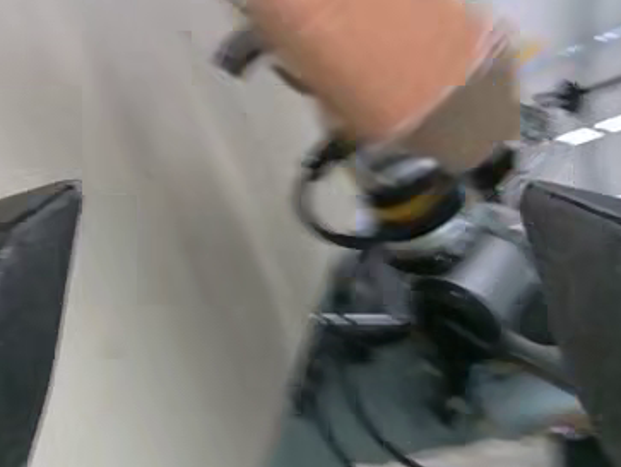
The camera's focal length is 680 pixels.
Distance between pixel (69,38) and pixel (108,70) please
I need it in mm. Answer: 25
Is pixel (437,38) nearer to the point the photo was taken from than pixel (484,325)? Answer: yes
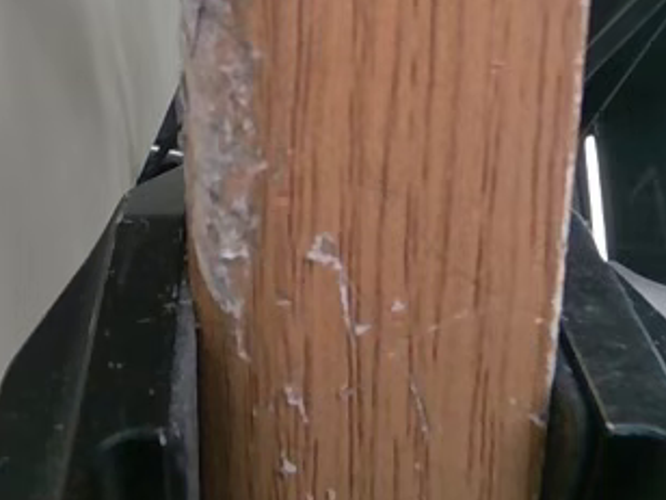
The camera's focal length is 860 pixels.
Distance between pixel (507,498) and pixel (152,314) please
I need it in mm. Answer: 30
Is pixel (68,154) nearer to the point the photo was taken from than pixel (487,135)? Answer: no
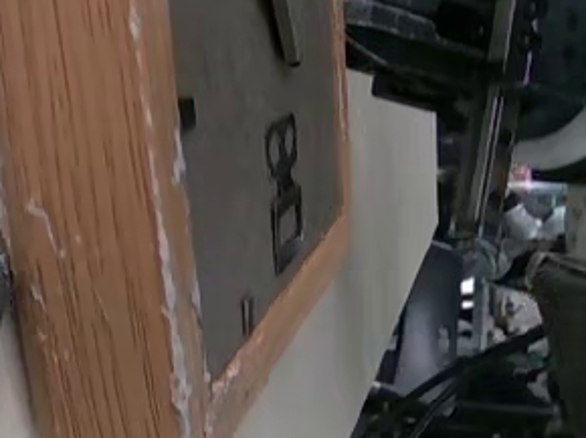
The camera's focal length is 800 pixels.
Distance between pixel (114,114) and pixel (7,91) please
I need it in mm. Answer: 16
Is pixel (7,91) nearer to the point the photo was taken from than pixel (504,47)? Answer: yes
